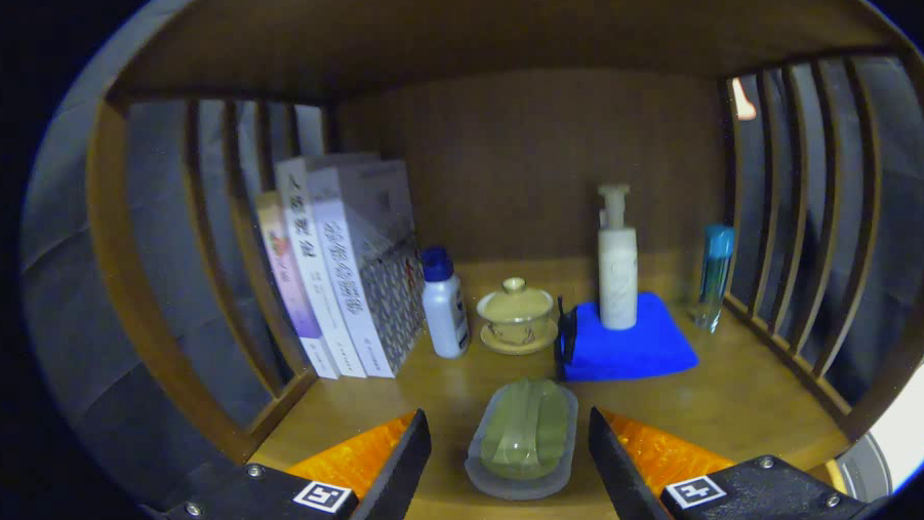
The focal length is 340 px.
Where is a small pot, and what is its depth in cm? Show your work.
Pixel: (516, 309)
Edges: (479, 314), (550, 314)
Size in the image = 550 − 479 = 71 px
Actual size ≈ 7.2 cm
Depth = focal length × actual size ÷ size in the image = 340 × 7.2 ÷ 71 = 34.5 cm
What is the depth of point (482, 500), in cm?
18.4
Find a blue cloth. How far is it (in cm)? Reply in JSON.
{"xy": [639, 352], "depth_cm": 30.9}
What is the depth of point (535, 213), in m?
0.41
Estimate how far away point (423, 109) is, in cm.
36.4
